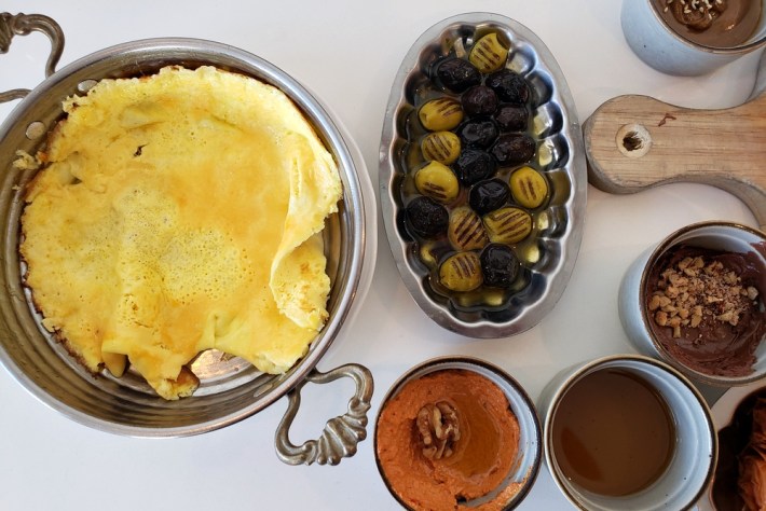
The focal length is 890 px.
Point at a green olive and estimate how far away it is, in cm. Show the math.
Pixel: (440, 114)
Edge pixels: (420, 119), (462, 109)
Size in pixels = √((462 − 420)² + (119 − 109)²) = 43 px
Physical size ≈ 2.4 cm
Distance from the camera = focal length × physical size / size in pixels = 890 × 2.4 / 43 = 49.7 cm
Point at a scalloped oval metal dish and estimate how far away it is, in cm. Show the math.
Pixel: (547, 159)
Edge pixels: (479, 13), (502, 336)
Size in pixels = √((502 − 479)² + (336 − 13)²) = 324 px
Physical size ≈ 18.0 cm
Distance from the camera = focal length × physical size / size in pixels = 890 × 18.0 / 324 = 49.4 cm
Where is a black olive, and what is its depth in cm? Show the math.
Pixel: (457, 74)
Edge pixels: (436, 70), (480, 79)
Size in pixels = √((480 − 436)² + (79 − 70)²) = 45 px
Physical size ≈ 2.5 cm
Distance from the camera = focal length × physical size / size in pixels = 890 × 2.5 / 45 = 49.4 cm
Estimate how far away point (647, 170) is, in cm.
50.4
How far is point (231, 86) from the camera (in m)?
0.460
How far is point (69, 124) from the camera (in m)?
0.466
